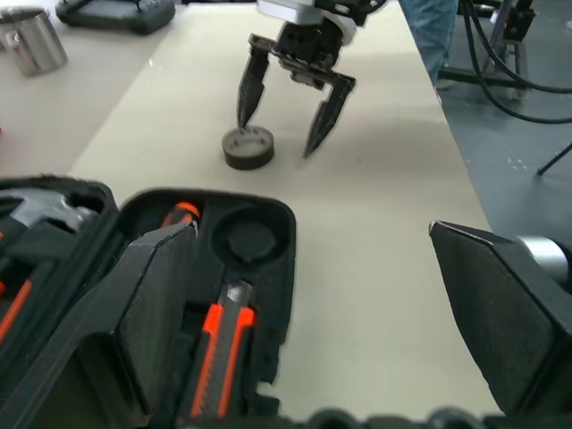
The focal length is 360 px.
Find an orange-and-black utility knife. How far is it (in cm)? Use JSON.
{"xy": [213, 397], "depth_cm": 18.2}
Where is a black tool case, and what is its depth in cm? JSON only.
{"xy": [116, 335], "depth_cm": 5.8}
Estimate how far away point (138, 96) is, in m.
0.447
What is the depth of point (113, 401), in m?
0.062
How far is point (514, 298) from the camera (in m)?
0.067
